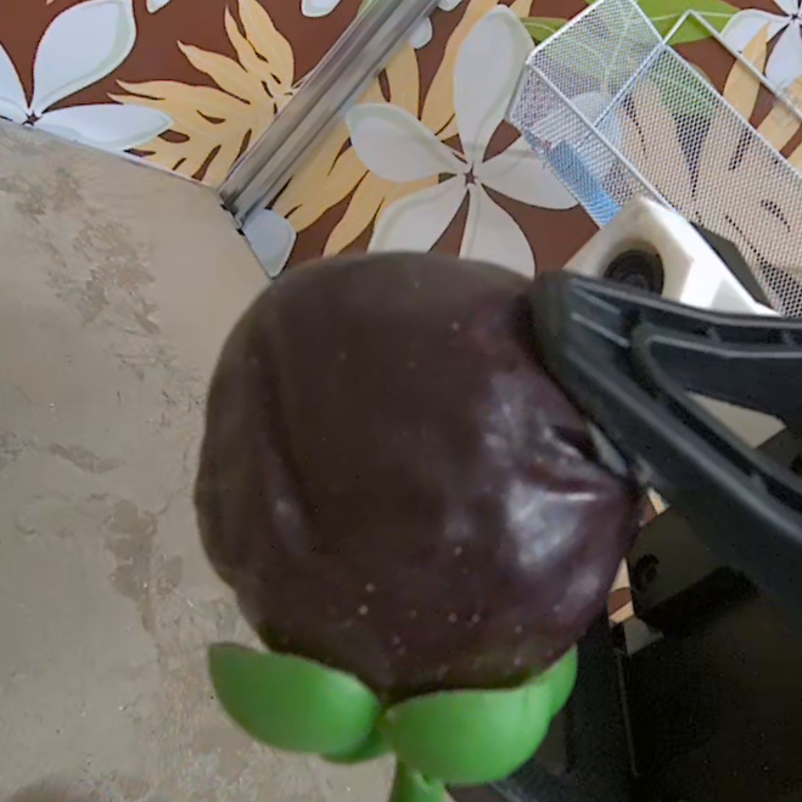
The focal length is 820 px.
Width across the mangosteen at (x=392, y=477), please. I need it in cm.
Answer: That'd be about 4.7 cm.
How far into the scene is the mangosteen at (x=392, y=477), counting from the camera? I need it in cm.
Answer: It's about 9.0 cm away.
